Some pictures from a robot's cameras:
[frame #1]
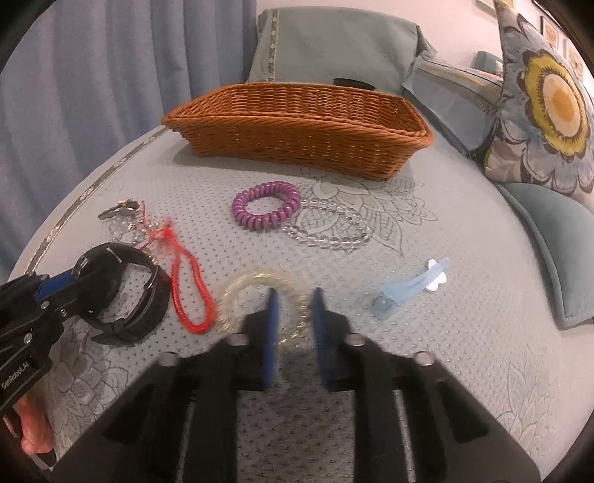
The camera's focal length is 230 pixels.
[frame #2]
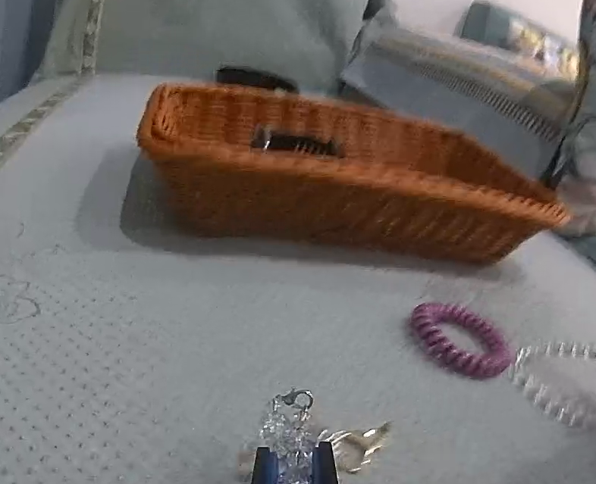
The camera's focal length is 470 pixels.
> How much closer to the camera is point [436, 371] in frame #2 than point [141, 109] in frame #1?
27.8 centimeters
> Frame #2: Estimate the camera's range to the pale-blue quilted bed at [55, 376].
15.8 centimeters
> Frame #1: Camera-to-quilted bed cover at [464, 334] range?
10.9 centimeters
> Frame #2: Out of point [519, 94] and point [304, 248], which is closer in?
point [304, 248]
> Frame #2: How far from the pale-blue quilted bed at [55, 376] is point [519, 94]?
71.2 centimeters
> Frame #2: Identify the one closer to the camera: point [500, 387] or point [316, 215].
point [500, 387]
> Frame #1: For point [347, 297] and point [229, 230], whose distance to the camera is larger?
point [229, 230]
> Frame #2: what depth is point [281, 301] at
23.1 centimeters
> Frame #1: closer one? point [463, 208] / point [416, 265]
point [416, 265]
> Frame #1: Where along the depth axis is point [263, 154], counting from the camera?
22.8 centimeters
